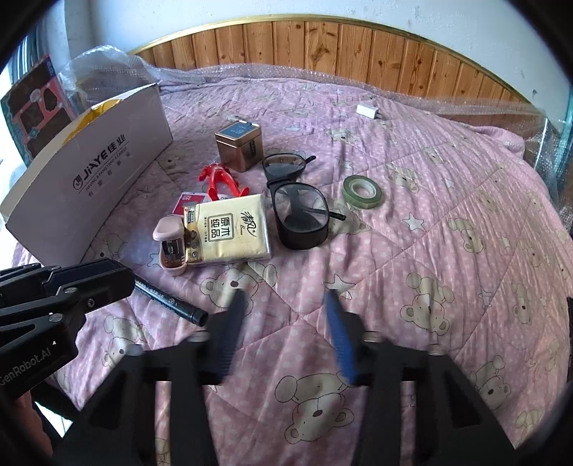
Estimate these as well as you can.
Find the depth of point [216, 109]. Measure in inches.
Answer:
About 17.0 in.
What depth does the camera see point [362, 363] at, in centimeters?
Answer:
6.6 cm.
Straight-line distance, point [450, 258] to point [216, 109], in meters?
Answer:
My estimate is 0.525 m.
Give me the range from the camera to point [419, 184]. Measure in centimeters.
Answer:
That's 26.4 cm.
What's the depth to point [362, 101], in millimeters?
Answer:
460 mm, roughly.
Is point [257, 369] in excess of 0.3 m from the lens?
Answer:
no
